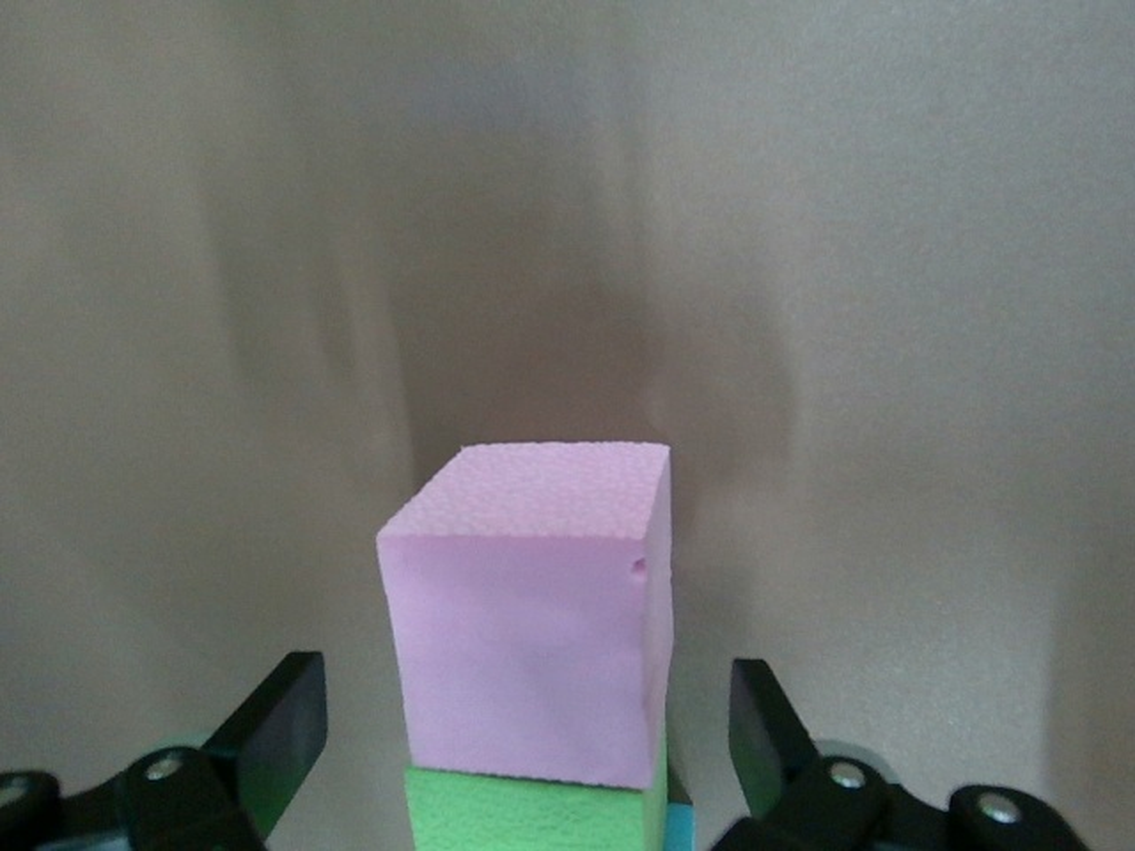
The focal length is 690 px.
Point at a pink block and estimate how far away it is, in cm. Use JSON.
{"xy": [525, 562], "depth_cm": 14.3}
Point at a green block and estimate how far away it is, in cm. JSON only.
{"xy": [458, 811], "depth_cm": 16.7}
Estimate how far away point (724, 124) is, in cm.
16.3
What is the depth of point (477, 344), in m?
0.193
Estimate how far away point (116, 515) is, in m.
0.241
